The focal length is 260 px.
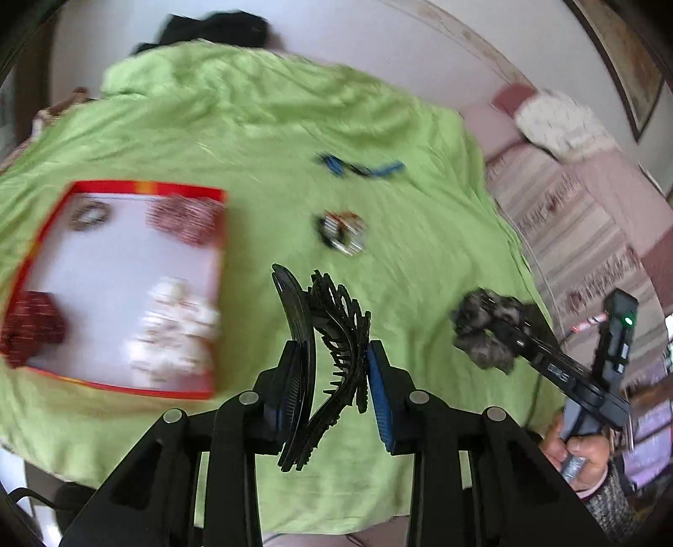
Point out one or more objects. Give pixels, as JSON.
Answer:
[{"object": "white knitted cushion", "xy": [555, 122]}, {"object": "pink-and-white striped floral bedcover", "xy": [589, 236]}]

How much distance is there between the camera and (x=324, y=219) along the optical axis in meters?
0.377

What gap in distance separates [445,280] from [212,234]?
370mm

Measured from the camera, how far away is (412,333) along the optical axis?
31.9 cm

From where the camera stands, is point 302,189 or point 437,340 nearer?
point 437,340

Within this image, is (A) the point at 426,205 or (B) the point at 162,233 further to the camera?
(A) the point at 426,205

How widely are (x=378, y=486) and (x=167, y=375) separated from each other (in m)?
0.218

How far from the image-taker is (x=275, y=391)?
8.0 cm

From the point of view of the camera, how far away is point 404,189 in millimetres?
560

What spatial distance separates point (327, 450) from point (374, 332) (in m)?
0.150

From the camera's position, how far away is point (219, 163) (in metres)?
0.383

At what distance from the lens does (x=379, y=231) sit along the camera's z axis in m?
0.436

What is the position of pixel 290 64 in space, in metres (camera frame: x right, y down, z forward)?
(-0.108, -0.529, 0.461)

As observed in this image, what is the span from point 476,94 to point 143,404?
128.1 centimetres

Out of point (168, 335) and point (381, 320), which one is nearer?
point (168, 335)

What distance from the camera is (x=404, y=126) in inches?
23.12

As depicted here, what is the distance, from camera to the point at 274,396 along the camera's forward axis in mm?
77

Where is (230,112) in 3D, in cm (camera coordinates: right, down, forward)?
(-24.1, -39.1, 47.2)
